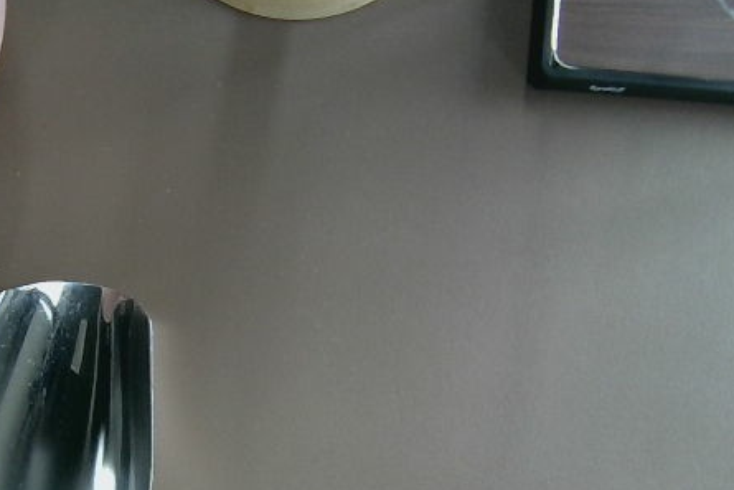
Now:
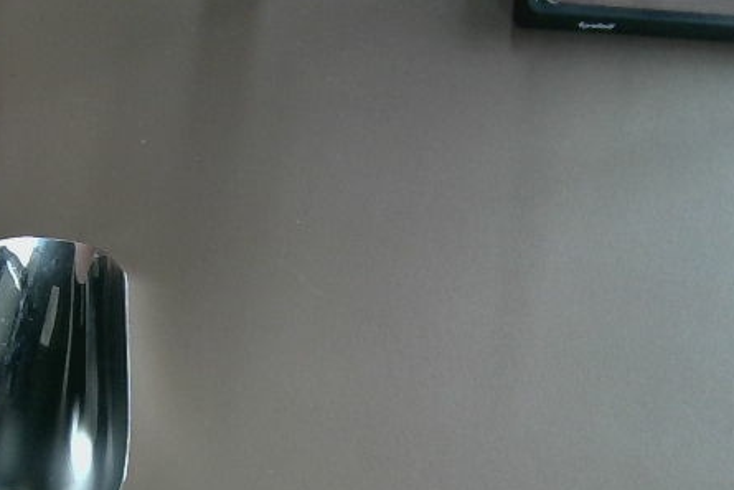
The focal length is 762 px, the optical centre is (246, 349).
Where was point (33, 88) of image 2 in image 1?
[63, 137]
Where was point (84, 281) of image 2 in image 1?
[110, 321]
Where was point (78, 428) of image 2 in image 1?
[102, 467]
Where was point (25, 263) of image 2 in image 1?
[53, 305]
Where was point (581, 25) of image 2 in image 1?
[592, 88]
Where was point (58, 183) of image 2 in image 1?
[86, 230]
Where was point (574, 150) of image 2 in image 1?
[584, 206]
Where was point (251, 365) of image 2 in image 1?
[269, 408]
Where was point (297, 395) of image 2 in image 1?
[313, 438]
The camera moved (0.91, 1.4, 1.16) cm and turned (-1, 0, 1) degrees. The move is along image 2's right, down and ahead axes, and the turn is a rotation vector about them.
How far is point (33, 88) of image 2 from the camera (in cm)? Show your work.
Match in image 1: (63, 137)
Lens distortion: small
With the camera's turn undone = (63, 137) rotated by (1, 0, -1) degrees = (58, 126)
Disparity in y = 126 - 88 = 38 px
Pixels from centre = 126 - 349 = -223 px
Depth = (focal length * move down - pixels from centre * move ahead) / disparity = (762 * 1.4 - (-223) * 1.16) / 38 = (1066.8 - (-258.68)) / 38 = 1325.48 / 38 = 34.9 cm
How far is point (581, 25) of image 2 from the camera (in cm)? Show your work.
Match in image 1: (592, 88)
Lens distortion: small
With the camera's turn undone = (592, 88) rotated by (1, 0, -1) degrees = (589, 67)
Disparity in y = 67 - 25 = 42 px
Pixels from centre = 67 - 349 = -282 px
Depth = (focal length * move down - pixels from centre * move ahead) / disparity = (762 * 1.4 - (-282) * 1.16) / 42 = (1066.8 - (-327.12)) / 42 = 1393.92 / 42 = 33.2 cm
